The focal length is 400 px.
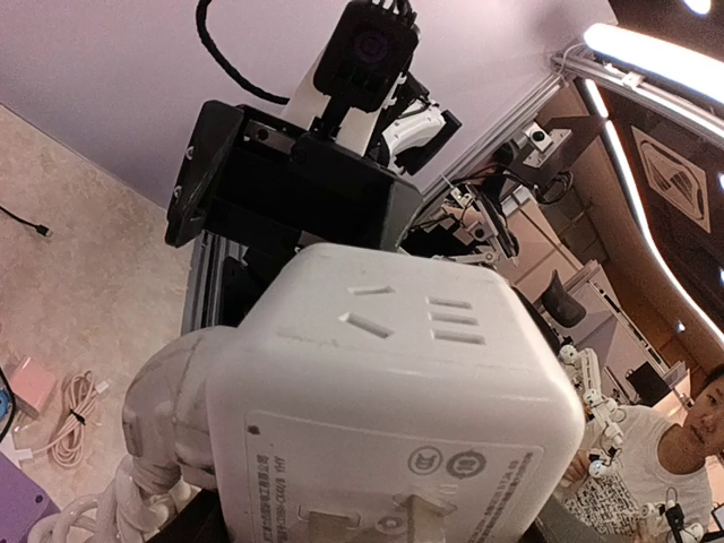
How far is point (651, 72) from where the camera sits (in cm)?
45.8

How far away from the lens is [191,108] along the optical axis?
1.990 feet

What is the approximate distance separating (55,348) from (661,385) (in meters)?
3.468

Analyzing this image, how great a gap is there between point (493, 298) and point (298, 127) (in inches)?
5.91

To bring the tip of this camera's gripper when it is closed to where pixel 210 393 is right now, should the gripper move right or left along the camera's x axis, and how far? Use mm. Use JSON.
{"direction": "left", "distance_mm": 23}

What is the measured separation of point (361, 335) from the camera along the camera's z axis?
62mm

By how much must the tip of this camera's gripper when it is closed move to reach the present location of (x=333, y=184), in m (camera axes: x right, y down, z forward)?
(-0.016, -0.094, 0.100)

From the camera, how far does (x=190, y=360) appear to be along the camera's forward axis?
72mm

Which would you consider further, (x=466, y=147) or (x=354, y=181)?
(x=466, y=147)

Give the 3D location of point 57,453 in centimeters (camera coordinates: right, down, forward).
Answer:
(-27.0, 16.0, 25.5)

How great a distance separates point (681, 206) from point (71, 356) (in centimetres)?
443.0

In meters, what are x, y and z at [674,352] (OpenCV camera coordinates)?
(3.801, 0.979, 3.780)

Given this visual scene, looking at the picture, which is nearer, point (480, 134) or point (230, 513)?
point (230, 513)

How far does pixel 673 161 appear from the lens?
8.974ft

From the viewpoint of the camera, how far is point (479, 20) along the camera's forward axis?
615 millimetres

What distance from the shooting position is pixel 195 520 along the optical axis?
2.39 inches

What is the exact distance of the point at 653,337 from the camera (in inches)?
156.31

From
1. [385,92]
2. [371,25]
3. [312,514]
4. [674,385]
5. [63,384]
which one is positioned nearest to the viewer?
[312,514]

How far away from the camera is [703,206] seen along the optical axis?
8.796 ft

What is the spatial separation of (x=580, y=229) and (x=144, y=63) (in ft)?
16.634

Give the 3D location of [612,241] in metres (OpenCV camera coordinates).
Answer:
(3.083, -0.377, 4.283)

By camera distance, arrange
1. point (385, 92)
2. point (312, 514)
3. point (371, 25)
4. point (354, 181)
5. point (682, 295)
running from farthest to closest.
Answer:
point (682, 295), point (354, 181), point (385, 92), point (371, 25), point (312, 514)

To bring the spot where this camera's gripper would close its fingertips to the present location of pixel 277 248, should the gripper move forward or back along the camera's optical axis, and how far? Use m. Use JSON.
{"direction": "forward", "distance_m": 0.113}

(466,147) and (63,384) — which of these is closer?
(63,384)

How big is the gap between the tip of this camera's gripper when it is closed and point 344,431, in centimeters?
4.9

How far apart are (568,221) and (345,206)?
515.0 cm

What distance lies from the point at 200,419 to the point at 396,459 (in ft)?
0.112
